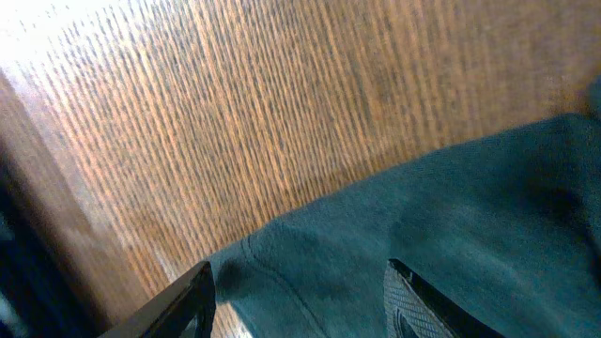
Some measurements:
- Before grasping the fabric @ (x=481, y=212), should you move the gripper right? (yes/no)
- yes
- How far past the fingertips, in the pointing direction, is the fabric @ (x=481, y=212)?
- 8 mm
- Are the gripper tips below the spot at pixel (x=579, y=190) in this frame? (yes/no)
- yes
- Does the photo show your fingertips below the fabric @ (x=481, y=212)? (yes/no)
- yes
